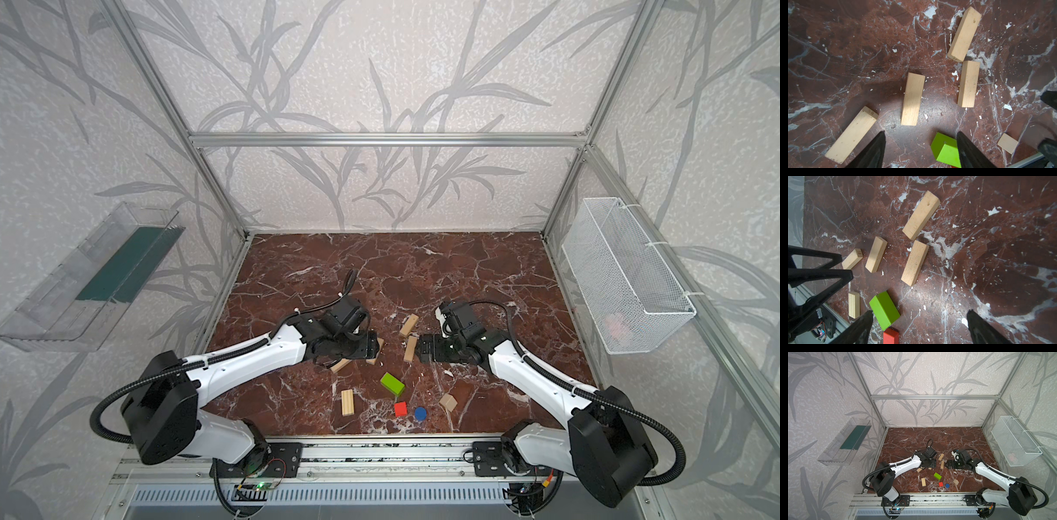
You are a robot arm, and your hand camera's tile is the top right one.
left/right + up/down from the tool axis to the plank seen at 912,98
Give it in centimeters.

Left by 1.2 cm and up by 0.4 cm

Estimate how much forward motion is left before the fingertips draw even with the plank seen at 912,98. Give it in centimeters.

5.8 cm

